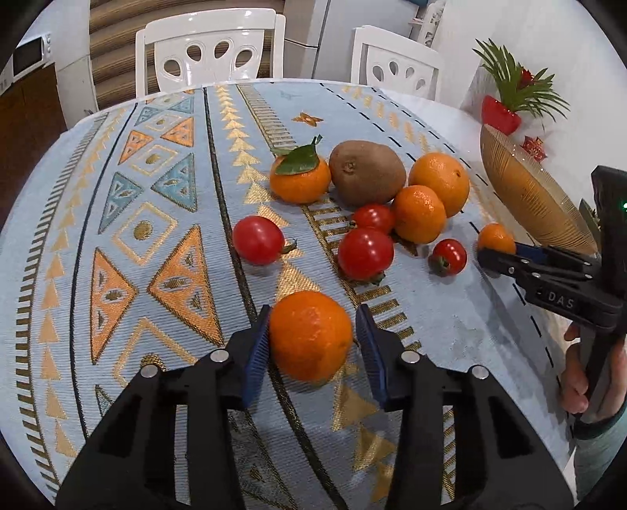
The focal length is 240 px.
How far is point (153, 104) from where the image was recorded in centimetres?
27.9

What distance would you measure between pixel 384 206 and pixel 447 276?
0.08m

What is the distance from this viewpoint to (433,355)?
131 millimetres

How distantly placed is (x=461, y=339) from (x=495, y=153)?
0.761 feet

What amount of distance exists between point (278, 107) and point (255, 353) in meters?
0.32

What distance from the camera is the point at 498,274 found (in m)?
0.18

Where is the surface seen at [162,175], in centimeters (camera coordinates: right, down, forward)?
(-13.8, -6.9, 18.3)

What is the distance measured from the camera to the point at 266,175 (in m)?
0.20

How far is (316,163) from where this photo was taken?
16.3cm

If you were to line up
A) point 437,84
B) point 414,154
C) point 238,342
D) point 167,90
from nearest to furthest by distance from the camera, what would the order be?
point 238,342 < point 414,154 < point 167,90 < point 437,84

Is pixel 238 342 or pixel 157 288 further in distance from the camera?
pixel 157 288

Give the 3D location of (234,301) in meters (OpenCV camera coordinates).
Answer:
(-0.046, 0.029, 0.133)

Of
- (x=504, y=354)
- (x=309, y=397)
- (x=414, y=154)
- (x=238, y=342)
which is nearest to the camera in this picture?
(x=238, y=342)

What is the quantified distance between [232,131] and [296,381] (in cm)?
25.5

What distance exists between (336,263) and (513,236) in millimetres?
252

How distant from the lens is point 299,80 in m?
0.40

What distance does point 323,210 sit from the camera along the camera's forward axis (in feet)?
0.61

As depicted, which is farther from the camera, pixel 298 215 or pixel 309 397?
pixel 298 215

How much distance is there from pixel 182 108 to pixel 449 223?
14.96 inches

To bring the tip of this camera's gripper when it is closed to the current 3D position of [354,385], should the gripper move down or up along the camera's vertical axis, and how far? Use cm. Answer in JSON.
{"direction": "down", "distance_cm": 3.7}

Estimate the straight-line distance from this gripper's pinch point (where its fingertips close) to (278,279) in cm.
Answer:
3.1

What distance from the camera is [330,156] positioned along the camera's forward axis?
0.586 feet

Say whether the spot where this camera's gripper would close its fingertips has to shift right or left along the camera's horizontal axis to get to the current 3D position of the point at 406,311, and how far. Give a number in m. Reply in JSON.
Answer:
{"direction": "right", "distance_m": 0.062}

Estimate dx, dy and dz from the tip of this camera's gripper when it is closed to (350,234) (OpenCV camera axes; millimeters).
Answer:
(22, -45, 11)

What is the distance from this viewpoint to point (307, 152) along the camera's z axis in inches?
6.19

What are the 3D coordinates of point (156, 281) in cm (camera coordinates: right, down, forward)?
(-9.9, 1.8, 12.8)

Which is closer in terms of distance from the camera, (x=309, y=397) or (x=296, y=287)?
(x=309, y=397)
